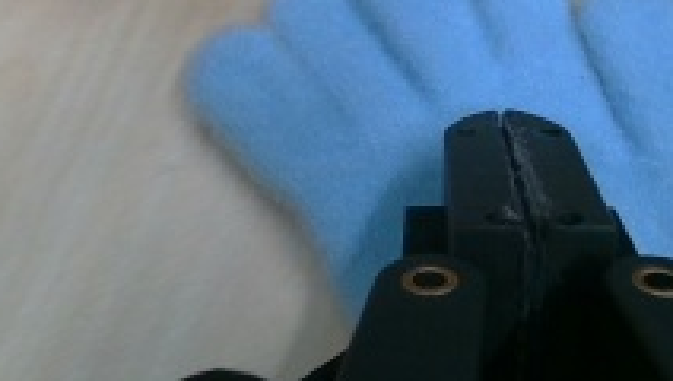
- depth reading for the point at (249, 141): 108 millimeters
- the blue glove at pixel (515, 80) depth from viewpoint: 106 millimeters
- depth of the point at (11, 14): 135 millimeters
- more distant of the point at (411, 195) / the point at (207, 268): The point at (207, 268)
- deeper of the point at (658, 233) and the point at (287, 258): The point at (287, 258)
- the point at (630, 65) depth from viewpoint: 105 millimeters
